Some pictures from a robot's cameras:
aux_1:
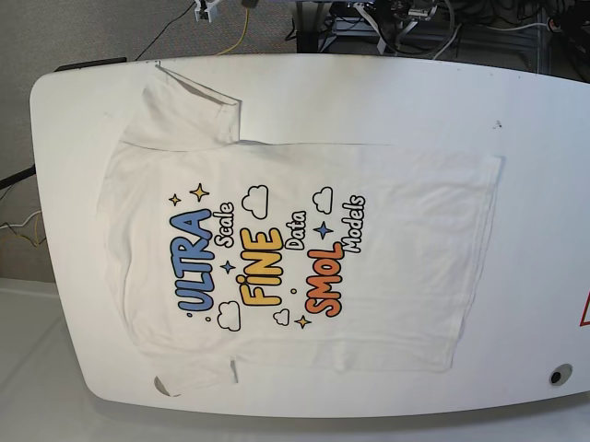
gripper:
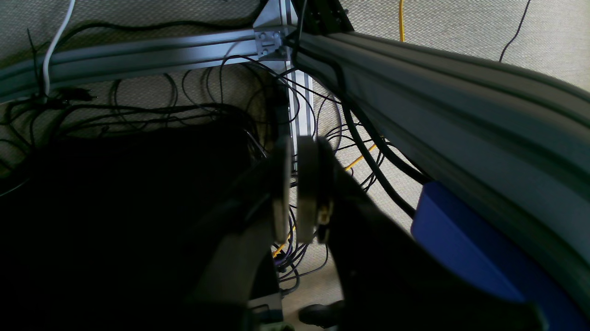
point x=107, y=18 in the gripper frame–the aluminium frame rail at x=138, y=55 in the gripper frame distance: 70 mm
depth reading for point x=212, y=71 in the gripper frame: 498 mm
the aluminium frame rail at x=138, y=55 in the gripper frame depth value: 446 mm
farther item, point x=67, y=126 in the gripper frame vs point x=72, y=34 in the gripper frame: point x=67, y=126 in the gripper frame
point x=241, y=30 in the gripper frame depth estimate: 448 mm
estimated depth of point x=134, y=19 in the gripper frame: 430 mm
